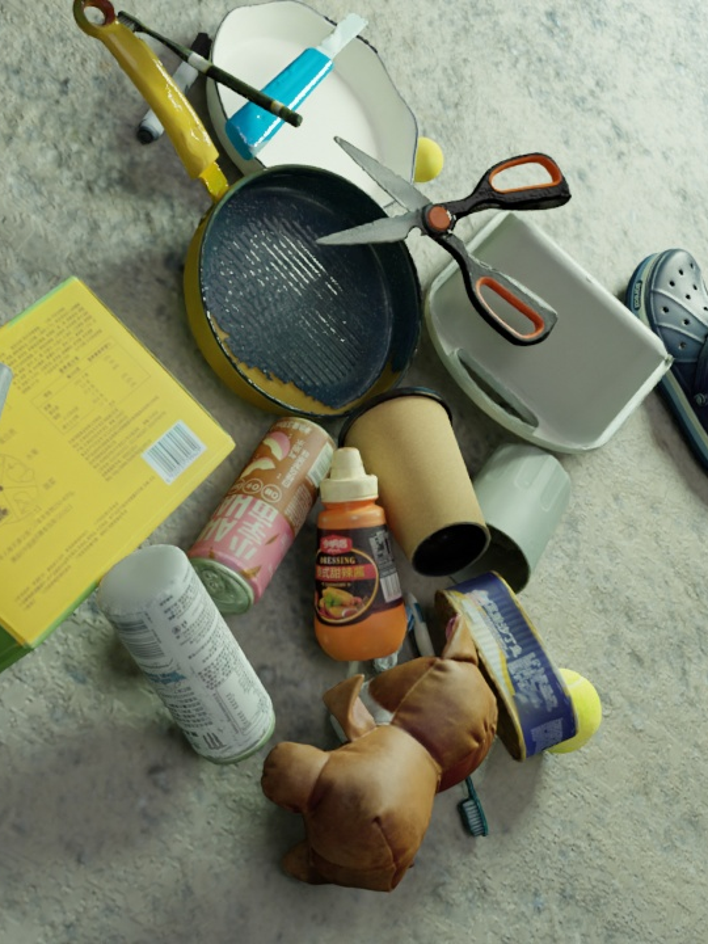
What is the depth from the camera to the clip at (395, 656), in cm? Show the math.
Opposite edges: (412, 610), (373, 672)
Actual span across the view ≈ 5.5 cm
Span in the image = √((412 − 373)² + (672 − 610)²) = 73 px
Focal length ≈ 1200 px
Distance from the camera = focal length × actual span ÷ span in the image = 1200 × 5.5 ÷ 73 = 90.4 cm
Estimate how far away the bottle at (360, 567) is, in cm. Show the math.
Opposite edges: (356, 448), (356, 661)
Actual span across the view ≈ 15.2 cm
Span in the image = 661 − 448 = 213 px
Distance from the camera = focal length × actual span ÷ span in the image = 1200 × 15.2 ÷ 213 = 85.6 cm
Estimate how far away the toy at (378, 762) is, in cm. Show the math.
Opposite edges: (466, 624), (294, 878)
Actual span across the view ≈ 20.8 cm
Span in the image = √((466 − 294)² + (878 − 624)²) = 307 px
Distance from the camera = focal length × actual span ÷ span in the image = 1200 × 20.8 ÷ 307 = 81.3 cm
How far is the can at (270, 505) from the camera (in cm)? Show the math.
Opposite edges: (321, 426), (209, 594)
Actual span across the view ≈ 14.3 cm
Span in the image = √((321 − 209)² + (594 − 426)²) = 202 px
Distance from the camera = focal length × actual span ÷ span in the image = 1200 × 14.3 ÷ 202 = 85.0 cm
